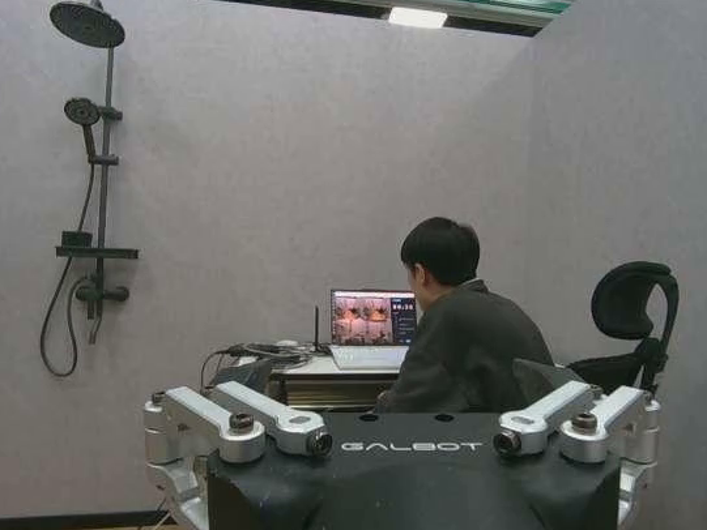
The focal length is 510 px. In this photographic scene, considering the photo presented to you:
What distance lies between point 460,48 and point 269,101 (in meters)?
0.880

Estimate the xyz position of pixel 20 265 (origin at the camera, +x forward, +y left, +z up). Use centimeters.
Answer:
(200.2, 128.6, -0.2)

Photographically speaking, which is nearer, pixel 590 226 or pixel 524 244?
pixel 590 226

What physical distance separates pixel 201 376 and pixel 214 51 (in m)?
1.331

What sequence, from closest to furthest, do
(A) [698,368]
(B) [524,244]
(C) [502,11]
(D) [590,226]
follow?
(A) [698,368] → (D) [590,226] → (B) [524,244] → (C) [502,11]

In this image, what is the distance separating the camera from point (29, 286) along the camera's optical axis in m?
2.008

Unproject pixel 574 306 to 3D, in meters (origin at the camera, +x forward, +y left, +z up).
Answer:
(1.919, -0.841, -0.156)

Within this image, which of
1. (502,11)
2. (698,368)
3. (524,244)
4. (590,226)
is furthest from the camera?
(502,11)

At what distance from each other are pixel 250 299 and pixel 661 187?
1538 millimetres

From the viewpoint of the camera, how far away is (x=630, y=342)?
1.574 m

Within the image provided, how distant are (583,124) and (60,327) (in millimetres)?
2156

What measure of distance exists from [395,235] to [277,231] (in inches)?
19.67

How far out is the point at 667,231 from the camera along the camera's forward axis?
145.6 cm

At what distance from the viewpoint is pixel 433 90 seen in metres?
2.222

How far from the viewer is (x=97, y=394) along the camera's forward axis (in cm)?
205.3

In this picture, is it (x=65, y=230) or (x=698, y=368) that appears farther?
(x=65, y=230)

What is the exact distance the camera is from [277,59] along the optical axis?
83.61 inches

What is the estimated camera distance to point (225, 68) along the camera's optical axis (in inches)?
82.49

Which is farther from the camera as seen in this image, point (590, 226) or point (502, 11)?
point (502, 11)

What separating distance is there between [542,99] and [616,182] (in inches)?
26.11

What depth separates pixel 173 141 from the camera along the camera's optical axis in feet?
6.804

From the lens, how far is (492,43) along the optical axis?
2247 mm

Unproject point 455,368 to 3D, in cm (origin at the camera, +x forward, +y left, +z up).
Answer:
(111.2, -22.2, -22.5)
